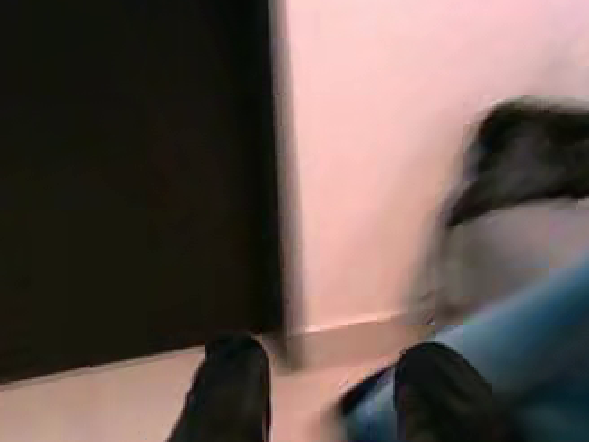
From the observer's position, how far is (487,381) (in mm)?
90

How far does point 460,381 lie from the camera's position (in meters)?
0.087

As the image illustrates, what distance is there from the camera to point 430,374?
93mm

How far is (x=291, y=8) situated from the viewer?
1.015 metres

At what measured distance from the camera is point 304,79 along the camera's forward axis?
3.435 feet

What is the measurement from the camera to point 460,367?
9.5 cm

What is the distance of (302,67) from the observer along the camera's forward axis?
40.99 inches

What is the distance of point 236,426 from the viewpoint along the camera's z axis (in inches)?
2.96

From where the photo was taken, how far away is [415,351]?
102 millimetres
